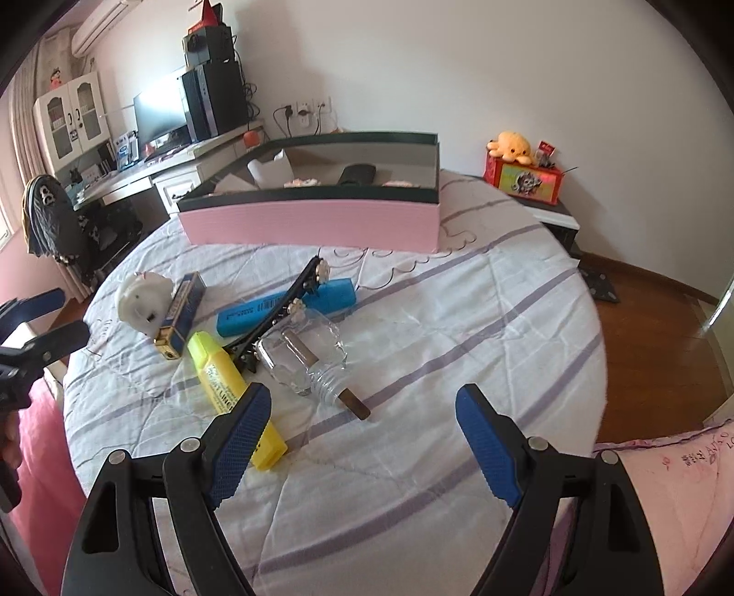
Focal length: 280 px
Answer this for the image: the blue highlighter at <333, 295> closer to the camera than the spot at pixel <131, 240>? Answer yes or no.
Yes.

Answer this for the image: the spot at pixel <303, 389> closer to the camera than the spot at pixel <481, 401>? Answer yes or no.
No.

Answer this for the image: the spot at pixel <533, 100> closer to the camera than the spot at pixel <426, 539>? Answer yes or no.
No.

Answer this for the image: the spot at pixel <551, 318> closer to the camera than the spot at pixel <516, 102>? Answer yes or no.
Yes.

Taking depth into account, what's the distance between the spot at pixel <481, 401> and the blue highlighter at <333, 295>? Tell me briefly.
Approximately 12.3 cm.

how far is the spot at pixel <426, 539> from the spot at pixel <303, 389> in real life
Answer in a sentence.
The distance is about 10.4 cm.

